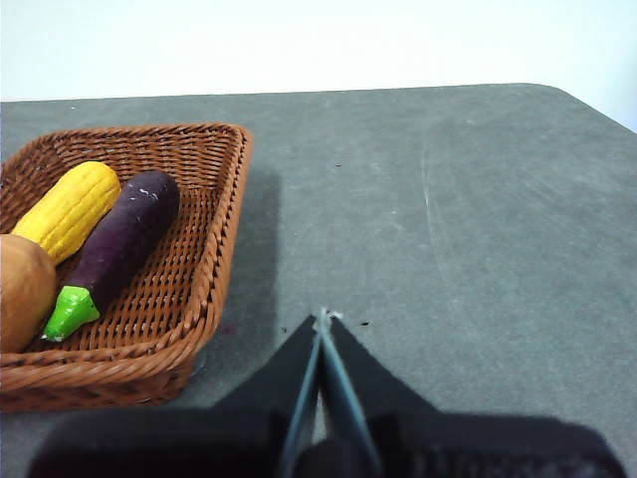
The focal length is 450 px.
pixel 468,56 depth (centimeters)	69.9
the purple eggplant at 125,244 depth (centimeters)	29.9
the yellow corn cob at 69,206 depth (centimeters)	32.4
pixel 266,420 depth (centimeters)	5.6
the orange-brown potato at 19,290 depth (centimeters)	23.6
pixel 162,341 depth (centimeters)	19.7
